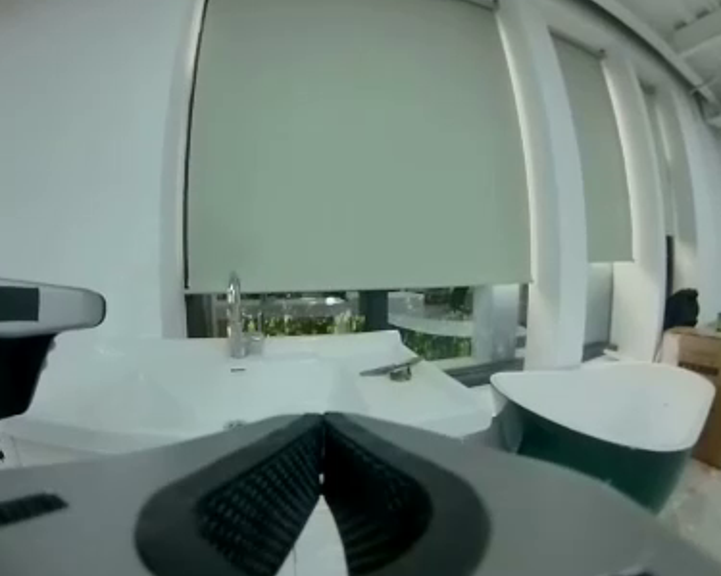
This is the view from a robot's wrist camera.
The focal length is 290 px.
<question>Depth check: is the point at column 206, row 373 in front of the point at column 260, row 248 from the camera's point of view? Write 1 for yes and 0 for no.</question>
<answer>1</answer>
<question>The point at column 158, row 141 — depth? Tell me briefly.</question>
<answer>720 mm.</answer>
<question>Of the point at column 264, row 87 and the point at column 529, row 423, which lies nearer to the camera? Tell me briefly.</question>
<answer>The nearer one is the point at column 529, row 423.</answer>
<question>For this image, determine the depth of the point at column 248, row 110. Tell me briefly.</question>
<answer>The camera is 950 mm from the point at column 248, row 110.</answer>
